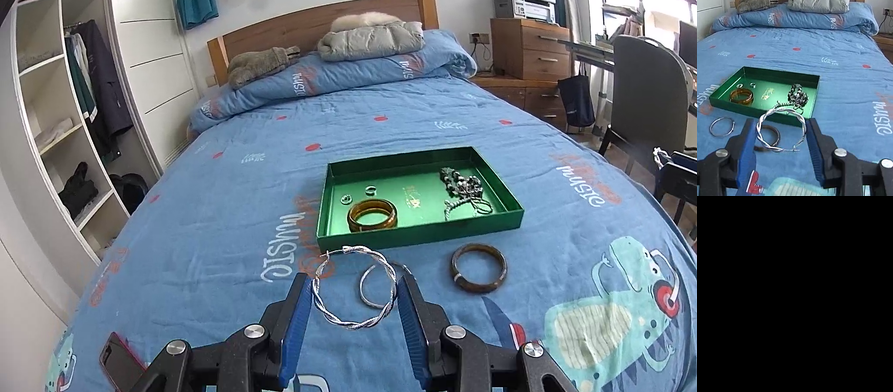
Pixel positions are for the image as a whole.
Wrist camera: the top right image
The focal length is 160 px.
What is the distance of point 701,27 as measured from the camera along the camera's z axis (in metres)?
1.477

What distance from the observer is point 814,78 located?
1.814ft

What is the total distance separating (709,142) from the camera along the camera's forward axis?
34.4 cm

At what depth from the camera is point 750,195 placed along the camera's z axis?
0.254 metres

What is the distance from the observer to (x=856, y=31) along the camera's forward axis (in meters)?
1.252

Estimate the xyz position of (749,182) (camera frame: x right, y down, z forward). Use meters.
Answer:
(-0.084, 0.168, 0.276)

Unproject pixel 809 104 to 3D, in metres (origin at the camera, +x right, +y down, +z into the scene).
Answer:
(0.043, 0.020, 0.472)

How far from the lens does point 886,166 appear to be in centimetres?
7.0

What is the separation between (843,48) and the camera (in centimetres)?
91.0

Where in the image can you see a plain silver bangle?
(722,126)

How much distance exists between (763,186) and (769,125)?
15.5 centimetres

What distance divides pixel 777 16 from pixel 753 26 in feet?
0.886

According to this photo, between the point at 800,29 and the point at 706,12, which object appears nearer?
the point at 800,29

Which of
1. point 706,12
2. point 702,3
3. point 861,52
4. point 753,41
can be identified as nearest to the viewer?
point 861,52

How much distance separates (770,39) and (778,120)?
2.608ft

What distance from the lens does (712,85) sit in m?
0.549

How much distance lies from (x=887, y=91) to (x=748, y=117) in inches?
19.03

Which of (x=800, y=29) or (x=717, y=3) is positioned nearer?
(x=800, y=29)
